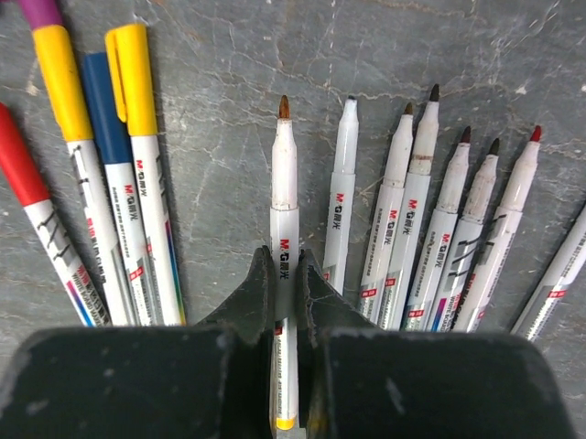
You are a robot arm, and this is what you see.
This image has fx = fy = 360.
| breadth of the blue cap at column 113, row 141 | 1.0 centimetres |
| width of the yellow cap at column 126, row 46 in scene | 1.4 centimetres |
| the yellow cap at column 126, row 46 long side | 3.9 centimetres |
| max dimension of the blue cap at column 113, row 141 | 4.0 centimetres |
